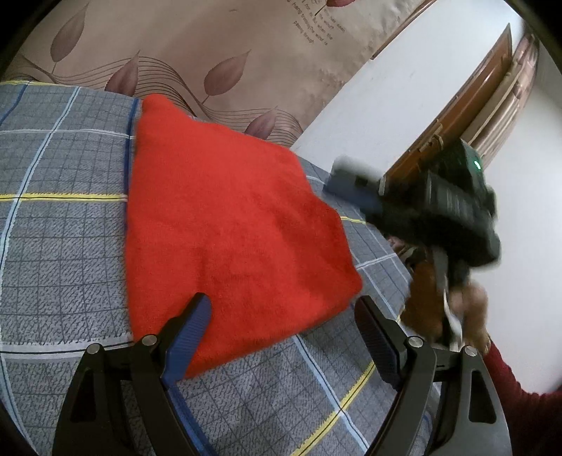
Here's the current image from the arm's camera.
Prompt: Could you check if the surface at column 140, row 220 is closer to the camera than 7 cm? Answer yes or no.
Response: no

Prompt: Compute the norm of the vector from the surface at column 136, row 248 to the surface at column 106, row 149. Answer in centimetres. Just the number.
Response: 14

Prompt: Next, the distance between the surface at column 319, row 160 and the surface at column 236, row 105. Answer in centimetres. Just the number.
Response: 30

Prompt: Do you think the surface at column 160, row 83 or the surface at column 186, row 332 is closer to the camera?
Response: surface at column 186, row 332

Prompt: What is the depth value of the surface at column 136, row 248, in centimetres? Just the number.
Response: 11

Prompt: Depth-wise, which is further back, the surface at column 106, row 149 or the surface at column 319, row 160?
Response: surface at column 319, row 160

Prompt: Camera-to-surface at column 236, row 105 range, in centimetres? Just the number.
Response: 33

